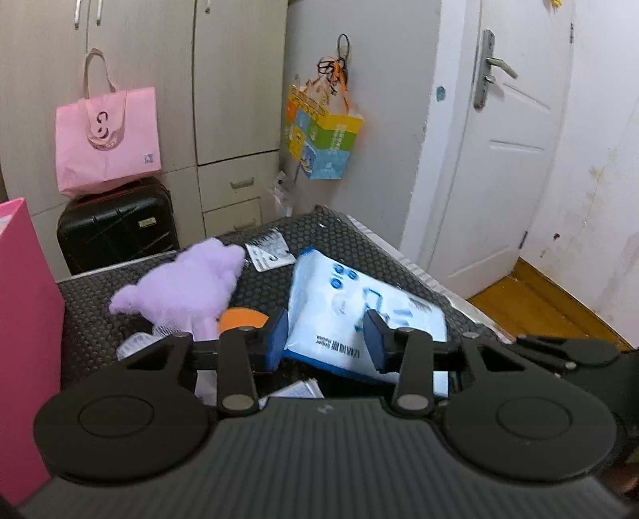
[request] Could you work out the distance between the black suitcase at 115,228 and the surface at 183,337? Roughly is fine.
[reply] Roughly 75 centimeters.
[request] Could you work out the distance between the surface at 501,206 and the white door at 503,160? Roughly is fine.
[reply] Roughly 21 centimeters.
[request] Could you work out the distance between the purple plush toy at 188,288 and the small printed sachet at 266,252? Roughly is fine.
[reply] Roughly 10 centimeters.
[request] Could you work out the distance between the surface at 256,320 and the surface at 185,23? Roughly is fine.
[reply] Roughly 96 centimeters.
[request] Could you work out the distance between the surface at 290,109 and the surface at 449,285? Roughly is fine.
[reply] Roughly 82 centimeters.
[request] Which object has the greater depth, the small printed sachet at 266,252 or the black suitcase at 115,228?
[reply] I'd go with the black suitcase.
